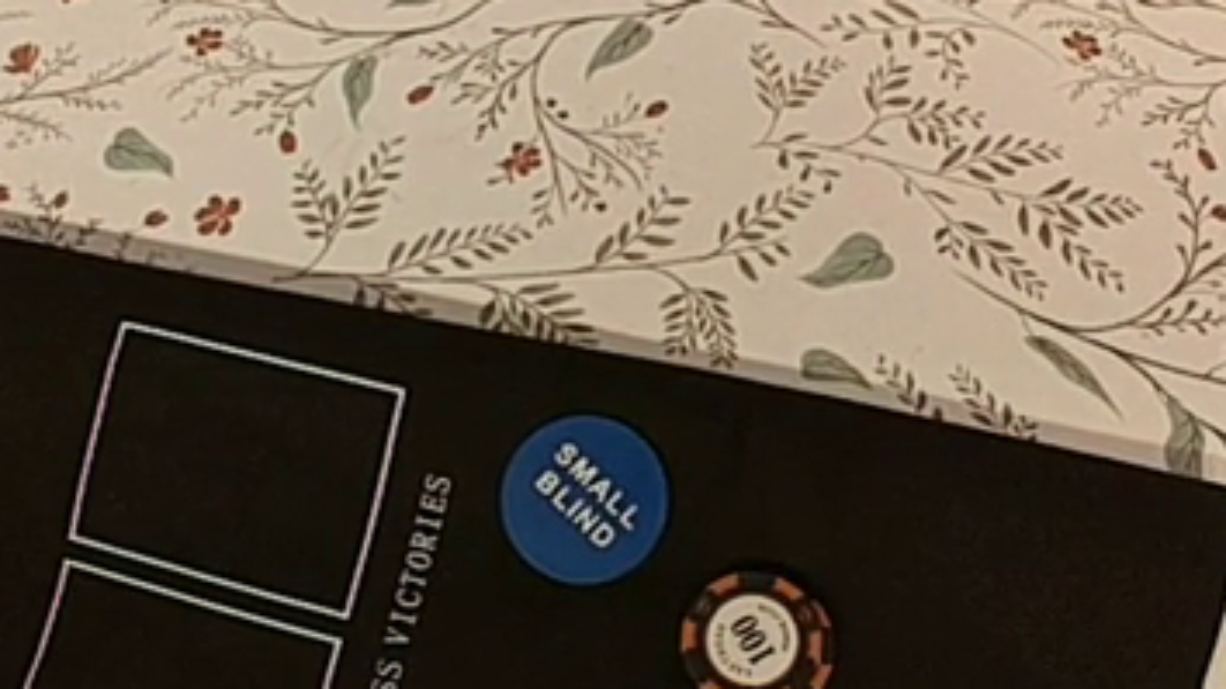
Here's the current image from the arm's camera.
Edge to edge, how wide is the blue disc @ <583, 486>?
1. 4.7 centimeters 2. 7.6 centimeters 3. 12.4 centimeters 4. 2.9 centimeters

1. 4.7 centimeters

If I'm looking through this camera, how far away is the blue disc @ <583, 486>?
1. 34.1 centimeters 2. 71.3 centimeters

1. 34.1 centimeters

